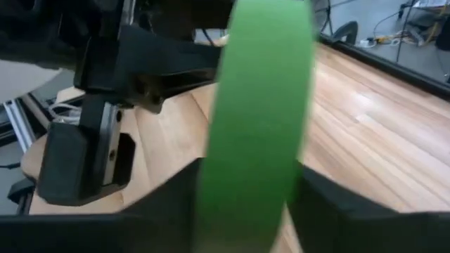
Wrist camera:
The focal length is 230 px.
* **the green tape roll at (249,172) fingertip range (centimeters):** 4.1
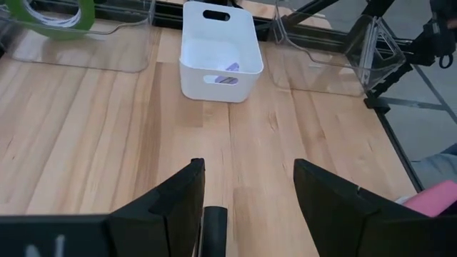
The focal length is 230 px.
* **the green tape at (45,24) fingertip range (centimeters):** 44.2
